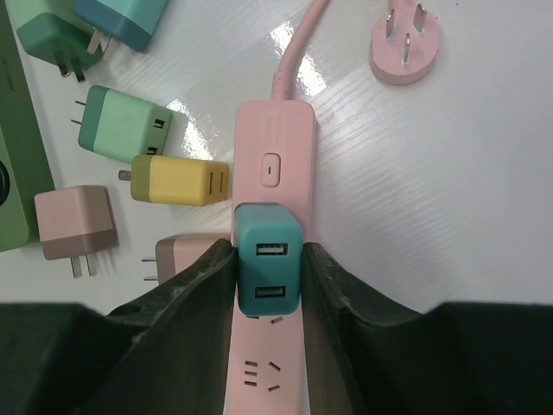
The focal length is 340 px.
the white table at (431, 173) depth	19.4 cm
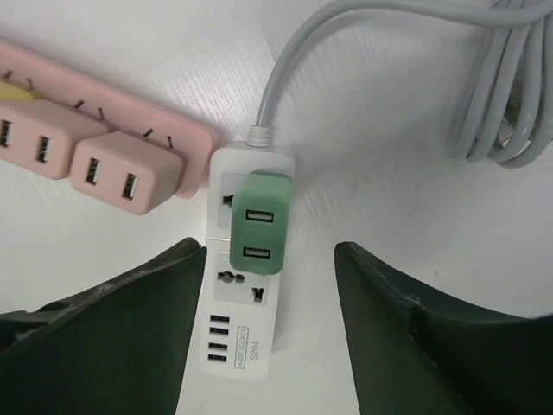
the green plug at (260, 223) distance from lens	15.8 cm
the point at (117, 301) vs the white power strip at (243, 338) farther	The white power strip at (243, 338)
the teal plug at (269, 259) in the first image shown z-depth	13.1 cm
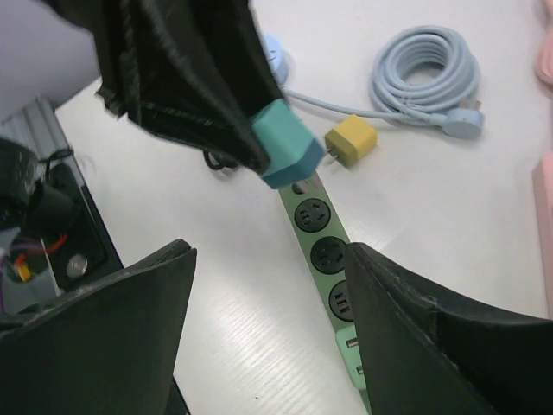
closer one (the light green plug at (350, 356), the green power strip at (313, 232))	The light green plug
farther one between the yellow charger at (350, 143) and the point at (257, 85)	The yellow charger at (350, 143)
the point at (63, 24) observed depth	54.6 cm
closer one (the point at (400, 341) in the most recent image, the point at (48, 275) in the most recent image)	The point at (400, 341) in the most recent image
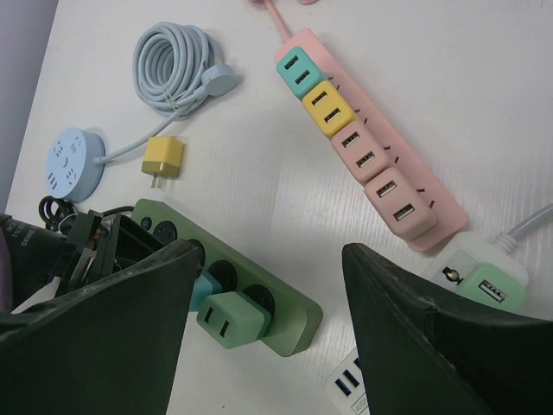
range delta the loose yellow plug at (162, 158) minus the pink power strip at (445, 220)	16.1 cm
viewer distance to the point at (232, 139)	37.6 cm
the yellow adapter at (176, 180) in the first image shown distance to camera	18.4 cm
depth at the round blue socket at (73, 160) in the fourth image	48.4 cm
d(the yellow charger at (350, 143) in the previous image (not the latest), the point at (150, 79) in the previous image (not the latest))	23.9 cm
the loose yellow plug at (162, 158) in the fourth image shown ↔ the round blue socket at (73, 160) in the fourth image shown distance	18.4 cm
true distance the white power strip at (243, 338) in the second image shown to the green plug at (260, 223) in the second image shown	10.7 cm
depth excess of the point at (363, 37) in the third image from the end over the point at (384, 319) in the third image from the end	11.4 cm
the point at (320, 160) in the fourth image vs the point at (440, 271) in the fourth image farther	The point at (320, 160) in the fourth image
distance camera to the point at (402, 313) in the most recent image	8.3 cm
